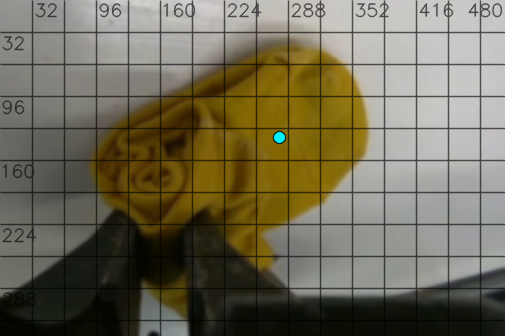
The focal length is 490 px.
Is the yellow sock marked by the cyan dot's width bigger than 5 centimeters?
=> yes
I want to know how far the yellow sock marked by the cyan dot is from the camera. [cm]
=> 15.6 centimeters
